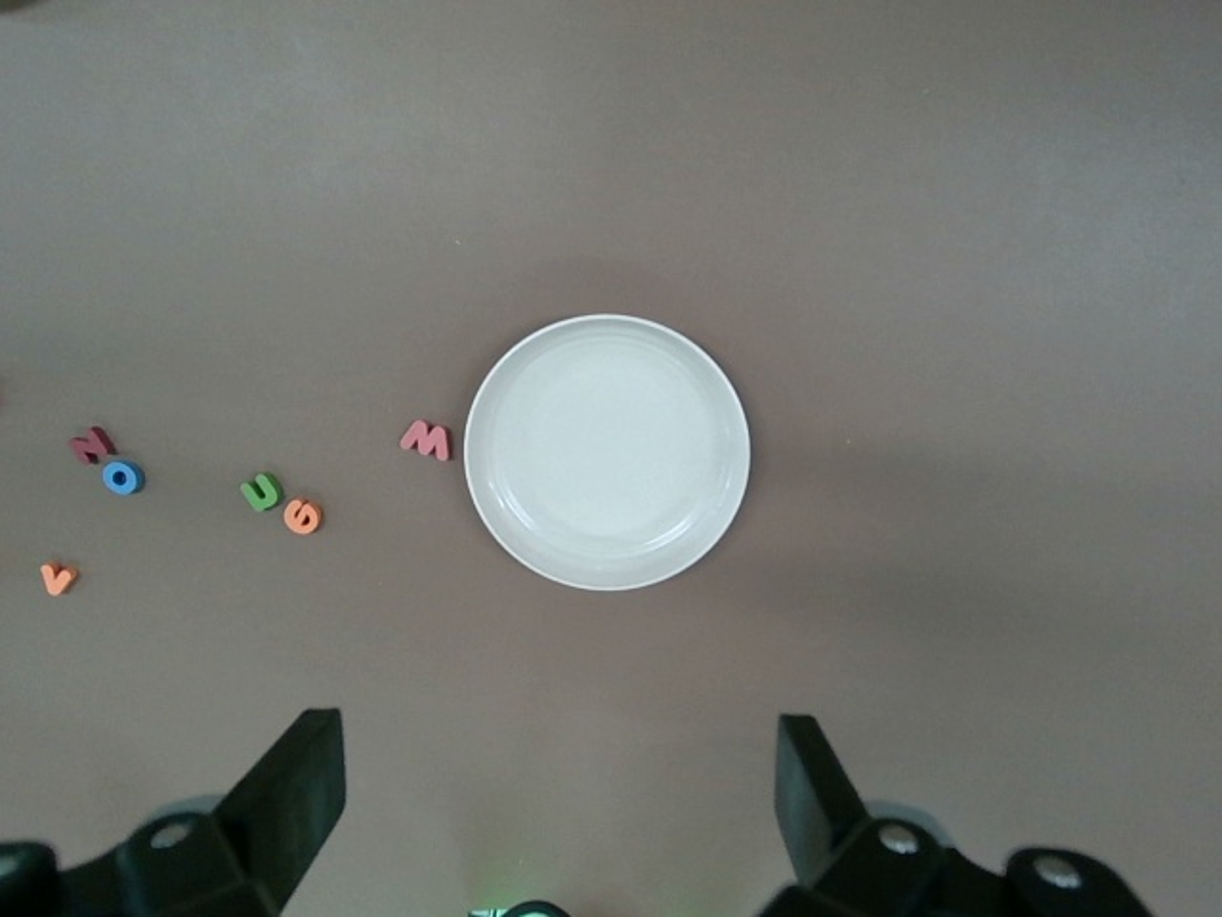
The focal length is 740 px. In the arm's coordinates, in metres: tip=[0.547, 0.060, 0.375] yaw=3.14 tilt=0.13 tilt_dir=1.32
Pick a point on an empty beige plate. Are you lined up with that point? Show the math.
Empty beige plate: pixel (610, 451)
Spot straight below the gripper: (612, 418)
Offset right in the image ≈ -0.002 m
Offset up in the image ≈ -0.024 m
Image right, in the arm's axes = (cos(yaw), sin(yaw)) = (cos(3.14), sin(3.14)) = (-1.000, 0.002)
Image up, in the arm's axes = (-sin(yaw), cos(yaw)) = (-0.002, -1.000)
Move = offset right × image right + offset up × image up = -0.002 × (-1.000, 0.002) + (-0.024) × (-0.002, -1.000) = (0.002, 0.024) m
Goal = tip + move = (0.547, 0.060) + (0.002, 0.024) = (0.549, 0.084) m
Length of the move = √(0.002² + 0.024²) = 0.024 m
Lined up (within 0.02 m)? 0.024 ≥ 0.02, so no
